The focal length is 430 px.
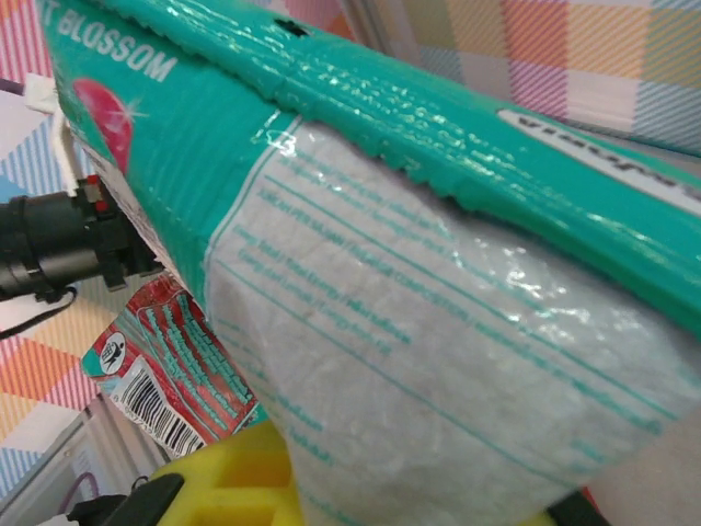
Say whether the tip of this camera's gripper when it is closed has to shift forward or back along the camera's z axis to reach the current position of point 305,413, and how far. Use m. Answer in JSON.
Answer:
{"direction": "back", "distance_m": 0.035}

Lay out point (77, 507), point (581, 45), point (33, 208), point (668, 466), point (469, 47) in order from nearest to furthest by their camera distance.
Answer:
point (33, 208)
point (668, 466)
point (77, 507)
point (581, 45)
point (469, 47)

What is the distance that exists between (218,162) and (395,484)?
0.049 meters

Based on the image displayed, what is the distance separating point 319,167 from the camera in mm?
58

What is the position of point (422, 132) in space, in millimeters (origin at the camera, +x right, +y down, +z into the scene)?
(10, -17, 56)

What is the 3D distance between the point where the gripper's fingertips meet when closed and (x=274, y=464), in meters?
0.026

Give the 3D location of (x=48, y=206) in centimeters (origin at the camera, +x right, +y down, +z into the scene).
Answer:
(-17.1, -3.3, 24.6)

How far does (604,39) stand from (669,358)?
1.912 ft

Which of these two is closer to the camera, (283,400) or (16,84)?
(283,400)

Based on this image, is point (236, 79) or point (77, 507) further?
point (77, 507)

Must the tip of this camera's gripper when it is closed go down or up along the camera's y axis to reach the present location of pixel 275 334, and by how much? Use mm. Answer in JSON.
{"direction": "up", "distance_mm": 26}

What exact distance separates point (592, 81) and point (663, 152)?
12.7cm

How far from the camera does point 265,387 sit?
6.1 cm

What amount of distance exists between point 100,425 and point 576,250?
0.808 m

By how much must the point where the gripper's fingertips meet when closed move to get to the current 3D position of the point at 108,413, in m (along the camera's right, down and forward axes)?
(-0.386, 0.208, 0.601)

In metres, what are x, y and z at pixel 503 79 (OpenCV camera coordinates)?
(0.238, -0.279, 0.645)

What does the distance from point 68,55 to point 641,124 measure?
2.139ft

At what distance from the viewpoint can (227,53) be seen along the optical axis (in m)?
0.061

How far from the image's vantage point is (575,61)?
1.770ft

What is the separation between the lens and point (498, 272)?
0.173 feet

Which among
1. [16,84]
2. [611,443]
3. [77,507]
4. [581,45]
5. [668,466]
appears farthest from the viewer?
[581,45]

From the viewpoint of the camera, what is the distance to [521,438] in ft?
0.165

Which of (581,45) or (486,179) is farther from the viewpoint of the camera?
(581,45)

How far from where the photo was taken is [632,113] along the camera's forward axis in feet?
1.771

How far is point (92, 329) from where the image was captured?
2.184 ft

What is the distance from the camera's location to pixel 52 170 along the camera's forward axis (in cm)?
53.1

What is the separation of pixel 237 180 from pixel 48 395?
30.91 inches
